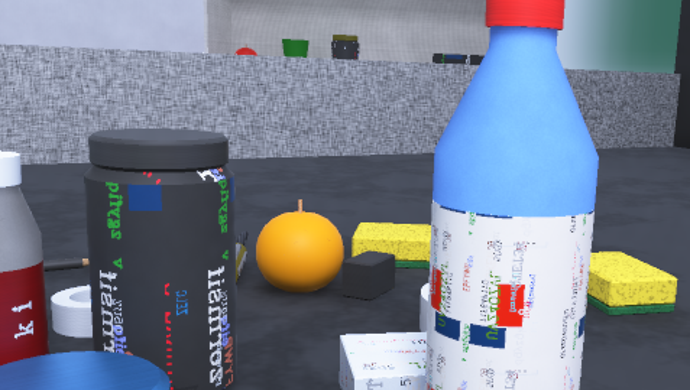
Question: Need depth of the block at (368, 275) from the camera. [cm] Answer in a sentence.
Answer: The distance from the camera to the block at (368, 275) is 59.7 centimeters.

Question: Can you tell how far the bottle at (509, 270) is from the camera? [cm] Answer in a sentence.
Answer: The camera depth at the bottle at (509, 270) is 29.6 centimeters.

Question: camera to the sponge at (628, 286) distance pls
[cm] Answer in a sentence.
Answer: The depth of the sponge at (628, 286) is 56.5 centimeters.

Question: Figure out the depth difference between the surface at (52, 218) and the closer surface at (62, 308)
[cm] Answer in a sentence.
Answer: Measured from the camera, the surface at (52, 218) sits behind the surface at (62, 308) by 36.1 centimeters.

